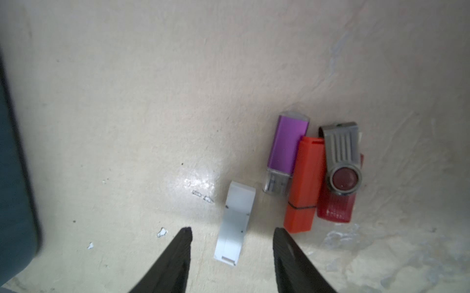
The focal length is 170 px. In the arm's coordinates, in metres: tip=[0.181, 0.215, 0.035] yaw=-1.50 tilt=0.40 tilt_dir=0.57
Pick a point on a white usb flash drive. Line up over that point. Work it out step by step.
White usb flash drive: at (235, 222)
Going straight down, the gripper lands at: (239, 219)
Error right in the image ≈ -0.002 m
Error up in the image ≈ -0.003 m
Image right, in the arm's axes = (cos(yaw), sin(yaw)) = (cos(-1.50), sin(-1.50)) = (0.071, -0.997)
Image up, in the arm's axes = (-sin(yaw), cos(yaw)) = (0.997, 0.071)
Move = error right × image right + error up × image up = -0.002 × (0.071, -0.997) + (-0.003) × (0.997, 0.071) = (-0.003, 0.002) m
Target = tip + move = (0.181, 0.215) + (-0.003, 0.002) = (0.178, 0.217) m
Distance to move = √((-0.003)² + 0.002²) = 0.004 m
Lined up before moving (within 0.02 m)? 0.004 < 0.02, so yes
